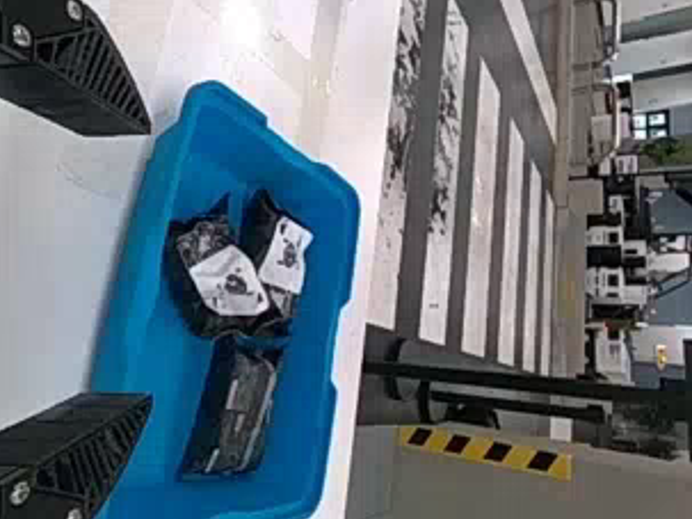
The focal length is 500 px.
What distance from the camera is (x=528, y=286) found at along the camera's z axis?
5.240 metres

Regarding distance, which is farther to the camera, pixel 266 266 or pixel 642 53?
pixel 642 53

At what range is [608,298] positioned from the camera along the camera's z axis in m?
8.923

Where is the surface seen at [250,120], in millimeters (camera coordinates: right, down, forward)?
(-78, -113, 398)

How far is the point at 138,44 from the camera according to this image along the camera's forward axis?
1.260 feet

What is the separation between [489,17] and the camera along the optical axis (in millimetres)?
4059

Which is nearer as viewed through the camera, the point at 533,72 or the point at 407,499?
the point at 407,499

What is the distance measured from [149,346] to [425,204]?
2.584 meters

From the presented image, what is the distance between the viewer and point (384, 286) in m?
2.418

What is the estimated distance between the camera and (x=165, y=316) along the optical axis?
1.286 feet

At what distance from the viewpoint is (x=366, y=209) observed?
0.706 meters

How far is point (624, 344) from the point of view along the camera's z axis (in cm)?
866.8

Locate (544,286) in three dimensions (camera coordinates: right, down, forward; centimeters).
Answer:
(236.7, 32.8, 600.2)

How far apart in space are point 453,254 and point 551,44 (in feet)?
15.504

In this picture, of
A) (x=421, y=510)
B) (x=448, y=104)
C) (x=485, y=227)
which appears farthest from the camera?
(x=485, y=227)

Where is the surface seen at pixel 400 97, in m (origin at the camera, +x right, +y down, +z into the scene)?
(0.282, -0.842, 2.586)

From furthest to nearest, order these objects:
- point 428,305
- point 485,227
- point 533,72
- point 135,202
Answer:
point 533,72, point 485,227, point 428,305, point 135,202

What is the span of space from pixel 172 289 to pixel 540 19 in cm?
670.0

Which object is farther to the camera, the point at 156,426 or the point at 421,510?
the point at 421,510

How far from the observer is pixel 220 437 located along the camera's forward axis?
412 mm

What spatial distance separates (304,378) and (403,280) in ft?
6.987

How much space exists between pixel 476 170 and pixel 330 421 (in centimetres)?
345.4

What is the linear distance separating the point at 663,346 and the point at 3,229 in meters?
11.809
